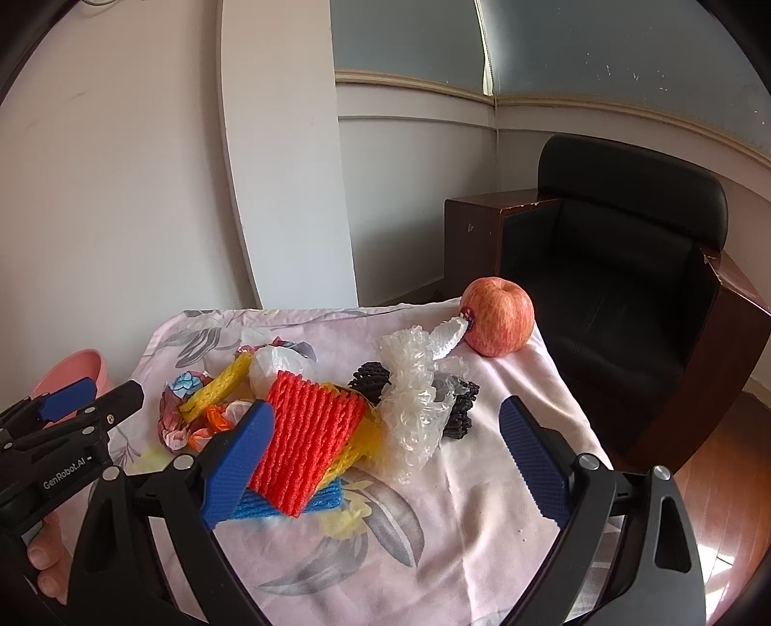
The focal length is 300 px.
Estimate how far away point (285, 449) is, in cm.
16.5
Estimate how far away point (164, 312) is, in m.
0.615
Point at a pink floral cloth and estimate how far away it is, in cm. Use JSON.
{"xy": [451, 546], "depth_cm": 14.3}
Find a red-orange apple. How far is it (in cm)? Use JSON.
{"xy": [496, 307], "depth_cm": 26.8}
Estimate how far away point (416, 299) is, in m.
1.331
